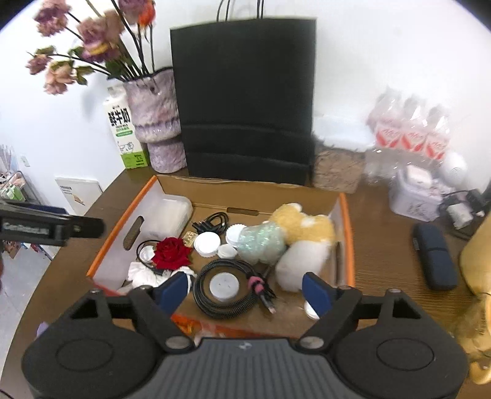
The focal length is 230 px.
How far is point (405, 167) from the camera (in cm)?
37.1
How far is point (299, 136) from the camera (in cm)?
36.6
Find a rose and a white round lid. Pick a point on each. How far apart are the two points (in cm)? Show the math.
Rose: pixel (171, 252), depth: about 32.3 cm
White round lid: pixel (224, 284), depth: about 30.8 cm
Gap in the image plane: about 9.0 cm
Depth gap = 32.3 - 30.8 = 1.5 cm
Straight-line distance = sqrt(gap in the image plane^2 + depth gap^2) = sqrt(9.0^2 + 1.5^2) = 9.1 cm
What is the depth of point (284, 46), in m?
0.26
